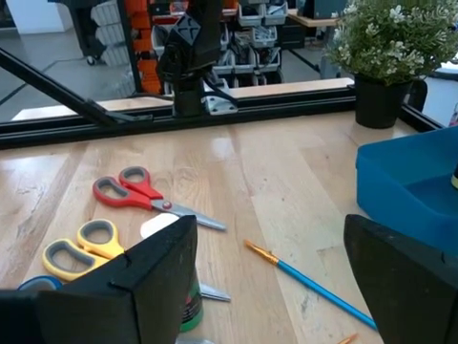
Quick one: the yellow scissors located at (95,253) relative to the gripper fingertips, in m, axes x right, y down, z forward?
(-0.153, 0.059, 0.195)
